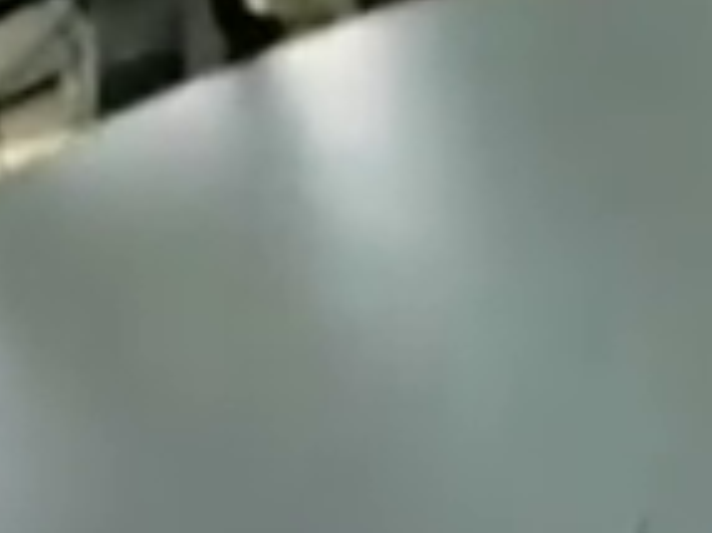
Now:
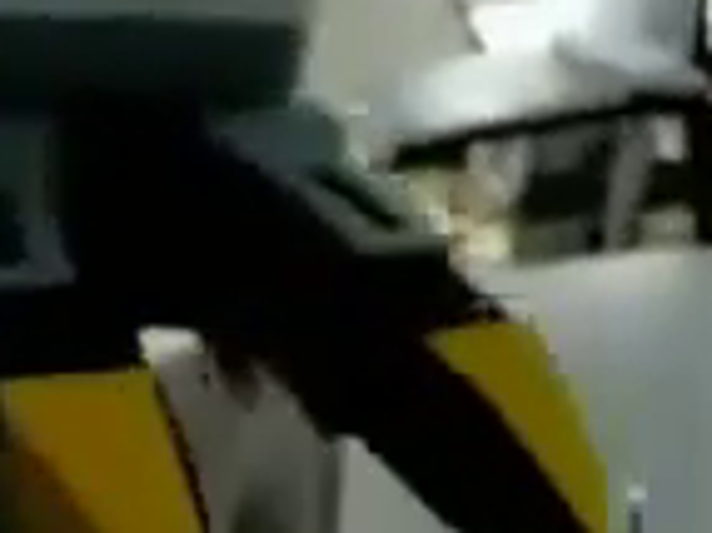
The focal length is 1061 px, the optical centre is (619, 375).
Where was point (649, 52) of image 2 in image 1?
out of view
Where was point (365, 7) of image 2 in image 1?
out of view
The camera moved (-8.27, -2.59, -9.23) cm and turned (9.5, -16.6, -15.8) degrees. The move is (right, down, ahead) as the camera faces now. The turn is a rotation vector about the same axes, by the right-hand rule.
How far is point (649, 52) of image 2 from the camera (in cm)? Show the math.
Match in image 1: out of view, so can't triangulate
Estimated depth ~ 90.0 cm
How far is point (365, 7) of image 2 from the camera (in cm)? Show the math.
Match in image 1: out of view, so can't triangulate
Estimated depth ~ 395.8 cm
